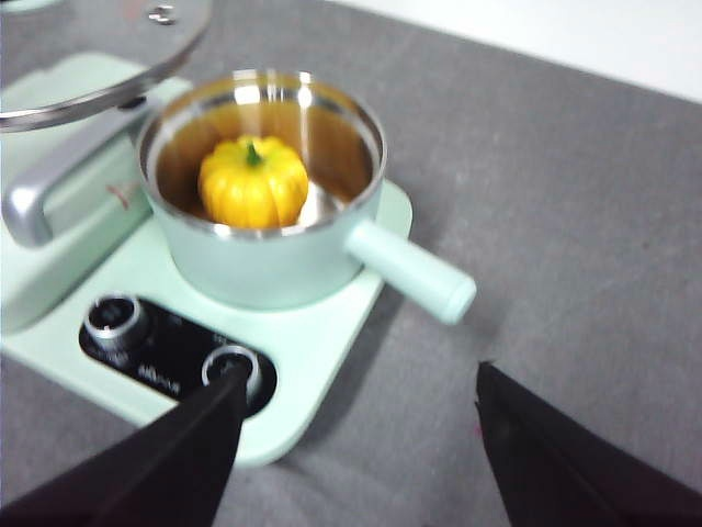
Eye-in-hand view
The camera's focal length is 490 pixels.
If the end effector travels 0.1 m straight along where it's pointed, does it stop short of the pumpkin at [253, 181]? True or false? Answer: True
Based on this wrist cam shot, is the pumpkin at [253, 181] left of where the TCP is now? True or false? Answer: True
